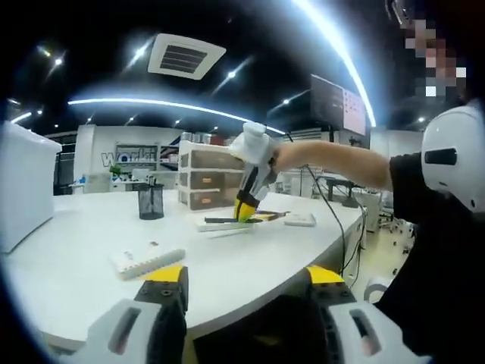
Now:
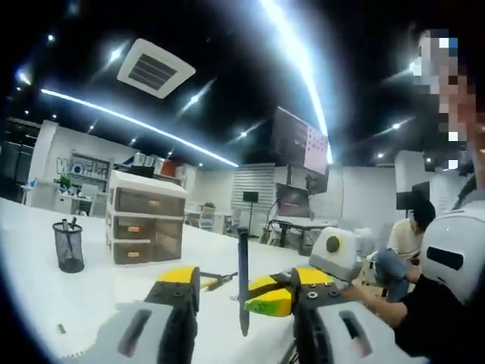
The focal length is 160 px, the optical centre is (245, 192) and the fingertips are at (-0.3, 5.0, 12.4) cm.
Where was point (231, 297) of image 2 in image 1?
[286, 223]
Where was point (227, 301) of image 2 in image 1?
[283, 226]
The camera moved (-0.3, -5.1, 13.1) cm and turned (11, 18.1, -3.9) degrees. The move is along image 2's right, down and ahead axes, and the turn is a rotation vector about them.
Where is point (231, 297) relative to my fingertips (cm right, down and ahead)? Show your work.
In image 1: (286, 223)
Lens distortion: too large to triangulate
Depth ≈ 28.2 cm
Right of the camera ≈ -3.0 cm
Down from the camera ≈ 22.1 cm
Offset = (right, down, depth) - fingertips = (-3.0, 22.1, 28.2) - (-0.3, 5.0, 12.4) = (-2.7, 17.1, 15.8) cm
Would the fingertips close on that exact spot? no
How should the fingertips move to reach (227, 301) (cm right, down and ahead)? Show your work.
In image 1: (283, 226)
Lens distortion: too large to triangulate
Depth ≈ 26.8 cm
Right of the camera ≈ -3.7 cm
Down from the camera ≈ 22.1 cm
Offset = (right, down, depth) - fingertips = (-3.7, 22.1, 26.8) - (-0.3, 5.0, 12.4) = (-3.4, 17.1, 14.4) cm
Would the fingertips close on that exact spot? no
